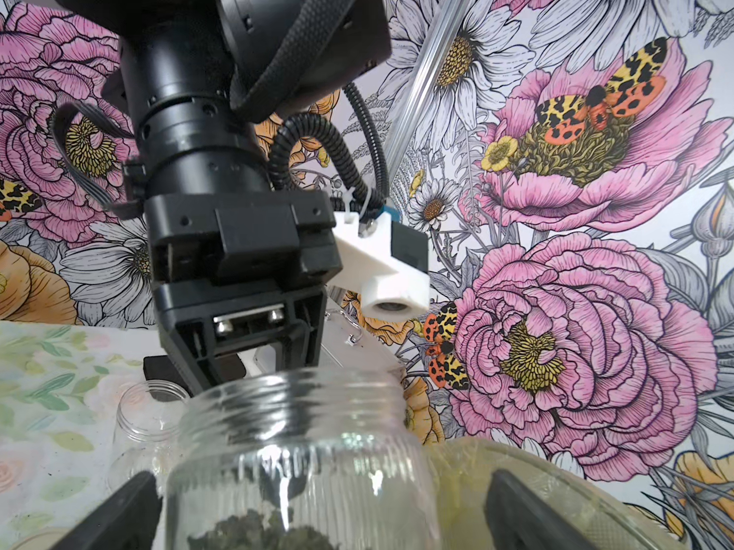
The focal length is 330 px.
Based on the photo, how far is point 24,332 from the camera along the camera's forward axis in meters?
0.468

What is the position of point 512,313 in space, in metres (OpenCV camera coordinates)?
(0.235, 0.061, 0.582)

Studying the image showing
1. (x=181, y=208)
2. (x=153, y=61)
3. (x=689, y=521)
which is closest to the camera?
(x=181, y=208)

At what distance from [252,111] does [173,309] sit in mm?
91

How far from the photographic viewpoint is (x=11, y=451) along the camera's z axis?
0.330m

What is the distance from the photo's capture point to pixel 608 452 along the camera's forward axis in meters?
0.470

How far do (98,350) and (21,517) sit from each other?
0.886 ft

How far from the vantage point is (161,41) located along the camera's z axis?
0.144 meters

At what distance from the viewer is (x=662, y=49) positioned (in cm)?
50.5

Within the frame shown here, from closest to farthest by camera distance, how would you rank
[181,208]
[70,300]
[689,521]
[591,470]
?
[181,208] < [689,521] < [591,470] < [70,300]

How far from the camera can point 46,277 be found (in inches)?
20.55

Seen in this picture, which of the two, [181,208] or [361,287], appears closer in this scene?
[181,208]

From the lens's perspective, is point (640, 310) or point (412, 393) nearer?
point (640, 310)

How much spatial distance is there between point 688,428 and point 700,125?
0.334 m

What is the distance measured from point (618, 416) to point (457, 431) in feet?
0.795

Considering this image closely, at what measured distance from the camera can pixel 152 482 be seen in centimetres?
8.1

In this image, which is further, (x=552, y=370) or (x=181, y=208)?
(x=552, y=370)

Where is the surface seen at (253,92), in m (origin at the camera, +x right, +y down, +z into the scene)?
(-0.051, -0.074, 0.144)

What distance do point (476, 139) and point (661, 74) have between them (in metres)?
0.248

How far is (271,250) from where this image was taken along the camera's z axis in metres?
0.119

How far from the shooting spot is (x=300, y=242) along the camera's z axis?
0.131 meters

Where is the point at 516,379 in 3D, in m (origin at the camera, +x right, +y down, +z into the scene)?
(0.236, 0.159, 0.564)

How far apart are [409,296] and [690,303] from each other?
43.9 centimetres
